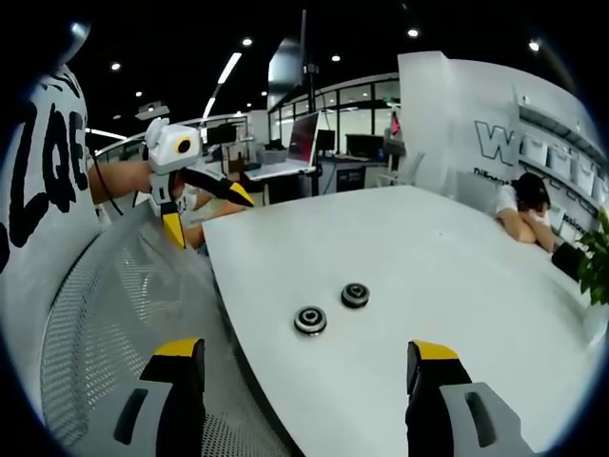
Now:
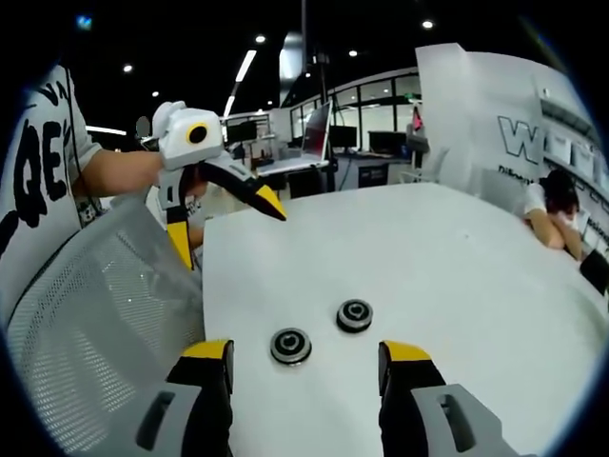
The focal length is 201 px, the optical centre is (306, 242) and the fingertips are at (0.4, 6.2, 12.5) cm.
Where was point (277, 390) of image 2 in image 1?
[300, 359]
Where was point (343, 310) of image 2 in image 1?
[346, 291]
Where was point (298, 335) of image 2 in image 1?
[316, 311]
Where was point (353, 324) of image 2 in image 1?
[355, 300]
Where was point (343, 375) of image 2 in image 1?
[354, 340]
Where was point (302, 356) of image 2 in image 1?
[320, 327]
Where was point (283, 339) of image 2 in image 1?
[305, 314]
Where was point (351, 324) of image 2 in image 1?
[354, 300]
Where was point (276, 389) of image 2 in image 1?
[299, 358]
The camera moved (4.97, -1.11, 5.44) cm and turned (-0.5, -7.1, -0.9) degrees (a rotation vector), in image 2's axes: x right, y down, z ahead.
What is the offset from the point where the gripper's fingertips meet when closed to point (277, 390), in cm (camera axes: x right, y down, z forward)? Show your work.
Same point in image 1: (300, 359)
Lens distortion: too large to triangulate
Depth ≈ 15.6 cm
Right of the camera ≈ -2.8 cm
Down from the camera ≈ 14.5 cm
Offset = (right, down, depth) - fingertips = (-2.8, 14.5, 15.6) - (0.4, 6.2, 12.5) = (-3.2, 8.3, 3.1) cm
Would closing now pinch that exact spot? no
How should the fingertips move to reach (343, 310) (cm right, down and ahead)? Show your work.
Same point in image 1: (346, 291)
Lens distortion: small
Corrected for the turn = (346, 291) rotated by (0.5, 7.1, 0.9) degrees = (372, 292)
Parallax in x = 372 - 343 = 29 px
Pixels from centre = 372 - 306 = 66 px
Depth = (focal length · move right - pixels from centre · move ahead) / parallax = (201 · 4.97 - 66 · 5.44) / 29 = (998.97 - 359.04) / 29 = 639.93 / 29 = 22.1 cm
Right of the camera ≈ 4.2 cm
Down from the camera ≈ 7.9 cm
Offset = (right, down, depth) - fingertips = (4.2, 7.9, 22.1) - (0.4, 6.2, 12.5) = (3.8, 1.7, 9.6) cm
Would closing now pinch that exact spot? no
